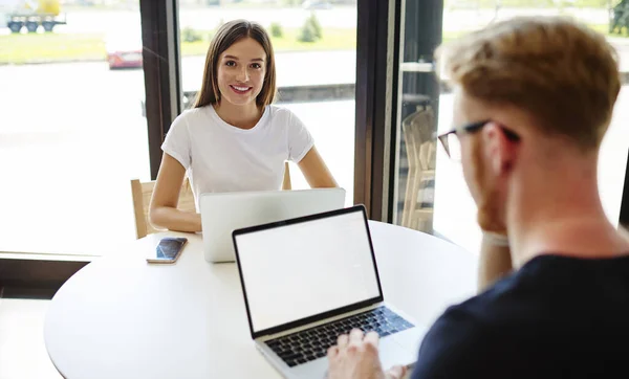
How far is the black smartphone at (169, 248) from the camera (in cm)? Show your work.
Edge pixels: (147, 261), (187, 239)
Real size parallel to the image plane ≈ 13.4 cm
Apparent size = sqrt((187 - 147)^2 + (261 - 239)^2) = 46 px
Focal length ≈ 620 px
Distance = focal length * real size / apparent size = 620 * 13.4 / 46 = 180.6 cm
